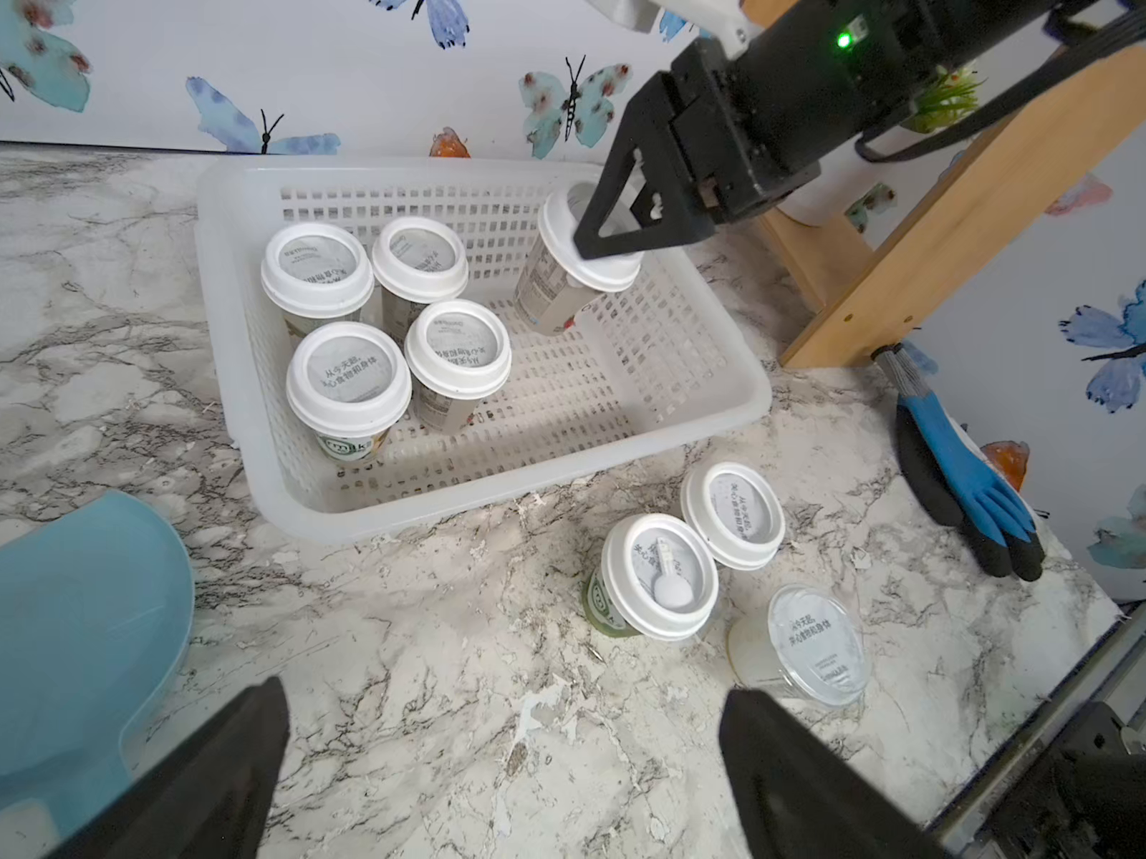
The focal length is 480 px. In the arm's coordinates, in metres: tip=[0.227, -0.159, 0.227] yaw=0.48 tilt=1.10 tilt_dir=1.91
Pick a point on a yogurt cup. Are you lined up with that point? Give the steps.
Yogurt cup: at (349, 374)
Where the gripper would land if lowered vertically: (397, 765)
Offset right in the picture ≈ -0.057 m
Offset up in the picture ≈ 0.174 m
Picture right, in the arm's axes = (cos(yaw), sin(yaw)) = (cos(0.48), sin(0.48)) = (0.887, 0.462)
Picture up, in the arm's axes = (-sin(yaw), cos(yaw)) = (-0.462, 0.887)
Move = offset right * picture right + offset up * picture up = -0.057 * (0.887, 0.462) + 0.174 * (-0.462, 0.887) = (-0.131, 0.128) m
Goal = tip + move = (0.227, -0.159) + (-0.131, 0.128) = (0.096, -0.031) m
Length of the move = sqrt((-0.131)^2 + 0.128^2) = 0.183 m
Lined up (within 0.02 m)? 0.183 >= 0.02, so no
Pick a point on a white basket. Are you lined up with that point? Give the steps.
White basket: at (650, 377)
Where the gripper would land if lowered vertically: (397, 765)
Offset right in the picture ≈ 0.176 m
Offset up in the picture ≈ 0.260 m
Picture right, in the arm's axes = (cos(yaw), sin(yaw)) = (cos(0.48), sin(0.48)) = (0.887, 0.462)
Picture up, in the arm's axes = (-sin(yaw), cos(yaw)) = (-0.462, 0.887)
Move = offset right * picture right + offset up * picture up = 0.176 * (0.887, 0.462) + 0.260 * (-0.462, 0.887) = (0.036, 0.312) m
Goal = tip + move = (0.227, -0.159) + (0.036, 0.312) = (0.263, 0.153) m
Length of the move = sqrt(0.036^2 + 0.312^2) = 0.314 m
Lined up (within 0.02 m)? 0.314 >= 0.02, so no
